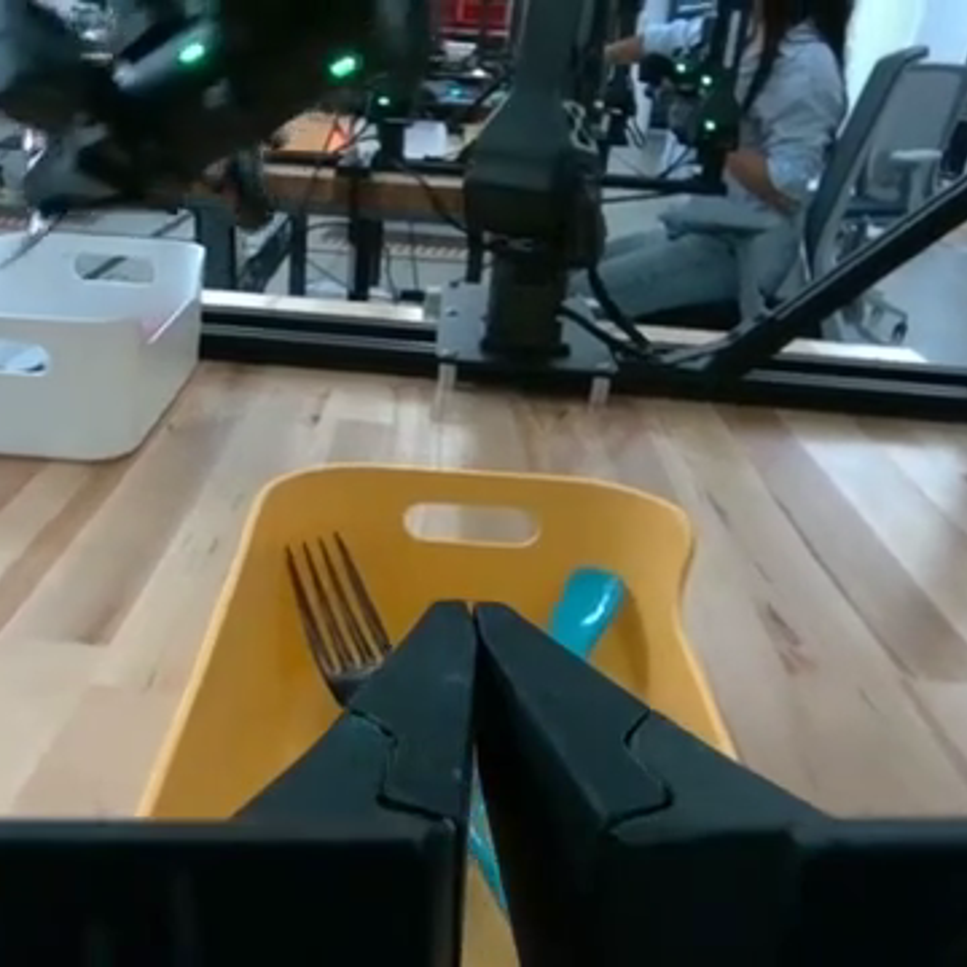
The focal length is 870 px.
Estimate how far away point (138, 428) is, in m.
0.48
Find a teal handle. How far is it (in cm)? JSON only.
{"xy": [592, 594], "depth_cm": 31.3}
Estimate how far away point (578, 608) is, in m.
0.31
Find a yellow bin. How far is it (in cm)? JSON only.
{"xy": [259, 710], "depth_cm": 26.0}
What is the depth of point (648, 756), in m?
0.07
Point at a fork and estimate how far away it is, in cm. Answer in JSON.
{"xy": [347, 640], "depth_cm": 30.2}
